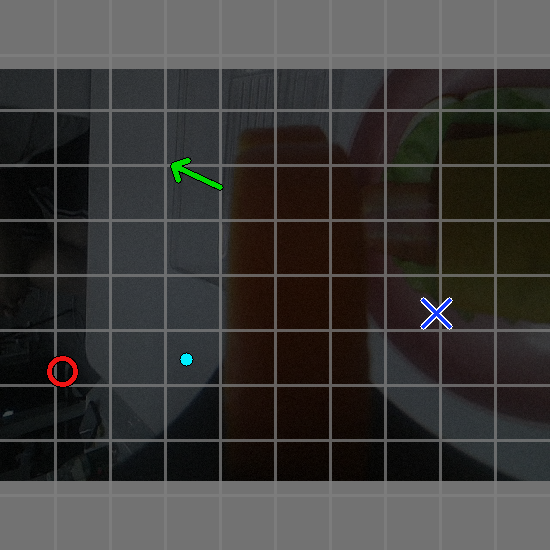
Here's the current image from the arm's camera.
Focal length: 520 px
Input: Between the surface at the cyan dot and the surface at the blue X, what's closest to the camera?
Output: the surface at the blue X
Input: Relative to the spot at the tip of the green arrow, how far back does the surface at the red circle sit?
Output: 2832 mm
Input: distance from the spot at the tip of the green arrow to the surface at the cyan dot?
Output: 219 mm
